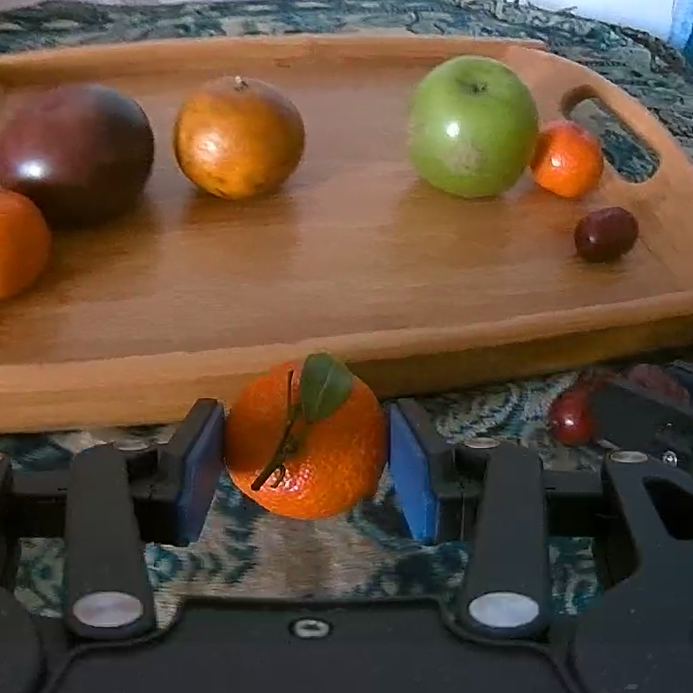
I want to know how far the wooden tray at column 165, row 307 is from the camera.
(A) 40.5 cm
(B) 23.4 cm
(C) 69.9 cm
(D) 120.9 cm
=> (B)
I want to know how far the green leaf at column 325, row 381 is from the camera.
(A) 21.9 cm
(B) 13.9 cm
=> (B)
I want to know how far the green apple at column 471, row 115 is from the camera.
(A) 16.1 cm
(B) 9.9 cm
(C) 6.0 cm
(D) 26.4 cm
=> (D)
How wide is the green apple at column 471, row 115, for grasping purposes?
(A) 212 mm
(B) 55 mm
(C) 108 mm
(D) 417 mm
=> (B)
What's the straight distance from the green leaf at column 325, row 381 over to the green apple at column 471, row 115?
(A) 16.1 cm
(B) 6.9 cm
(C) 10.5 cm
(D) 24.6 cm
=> (A)
